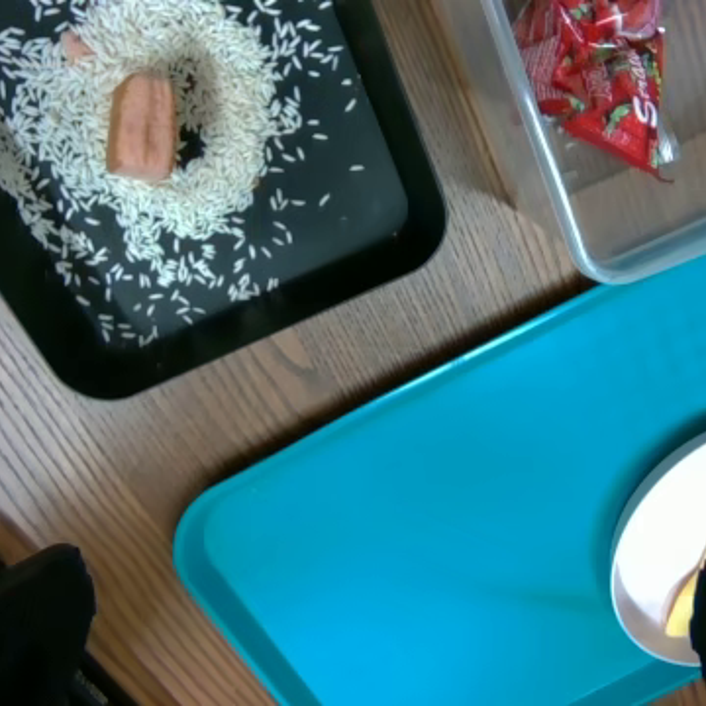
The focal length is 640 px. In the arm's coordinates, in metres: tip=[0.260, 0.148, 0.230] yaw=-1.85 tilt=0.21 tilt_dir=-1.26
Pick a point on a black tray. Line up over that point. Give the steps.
Black tray: pixel (346, 257)
Where the gripper would land: (311, 264)
Error right in the picture ≈ 0.017 m
Error up in the picture ≈ 0.004 m
Picture right, in the arm's axes = (cos(yaw), sin(yaw)) = (cos(-1.85), sin(-1.85)) = (-0.276, -0.961)
Picture up, in the arm's axes = (-sin(yaw), cos(yaw)) = (0.961, -0.276)
Move = error right × picture right + error up × picture up = 0.017 × (-0.276, -0.961) + 0.004 × (0.961, -0.276) = (-0.001, -0.017) m
Goal = tip + move = (0.260, 0.148) + (-0.001, -0.017) = (0.259, 0.131) m
Length of the move = √((-0.001)² + (-0.017)²) = 0.017 m
Lined up before moving (within 0.02 m)? 0.017 < 0.02, so yes
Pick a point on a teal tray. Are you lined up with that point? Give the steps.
Teal tray: pixel (395, 557)
Where the gripper would land: (311, 264)
Error right in the picture ≈ 0.044 m
Error up in the picture ≈ -0.179 m
Picture right, in the arm's axes = (cos(yaw), sin(yaw)) = (cos(-1.85), sin(-1.85)) = (-0.276, -0.961)
Picture up, in the arm's axes = (-sin(yaw), cos(yaw)) = (0.961, -0.276)
Move = error right × picture right + error up × picture up = 0.044 × (-0.276, -0.961) + (-0.179) × (0.961, -0.276) = (-0.184, 0.007) m
Goal = tip + move = (0.260, 0.148) + (-0.184, 0.007) = (0.076, 0.155) m
Length of the move = √((-0.184)² + 0.007²) = 0.184 m
Lined up (within 0.02 m)? 0.184 ≥ 0.02, so no
